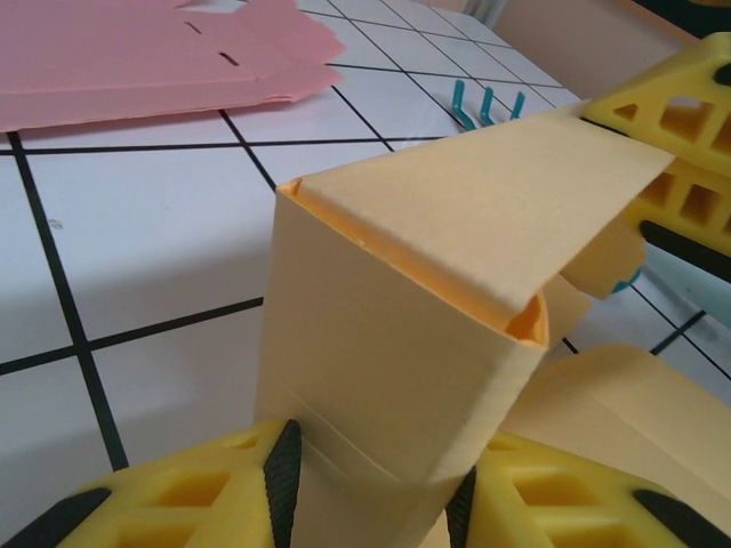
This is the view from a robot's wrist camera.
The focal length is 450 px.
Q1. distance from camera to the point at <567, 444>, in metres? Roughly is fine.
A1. 0.19 metres

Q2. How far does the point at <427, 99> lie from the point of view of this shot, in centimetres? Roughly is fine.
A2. 38 centimetres

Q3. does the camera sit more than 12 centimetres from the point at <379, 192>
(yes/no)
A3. no

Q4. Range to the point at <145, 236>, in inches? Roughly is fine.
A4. 7 inches

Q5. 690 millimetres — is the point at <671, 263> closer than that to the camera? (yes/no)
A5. yes

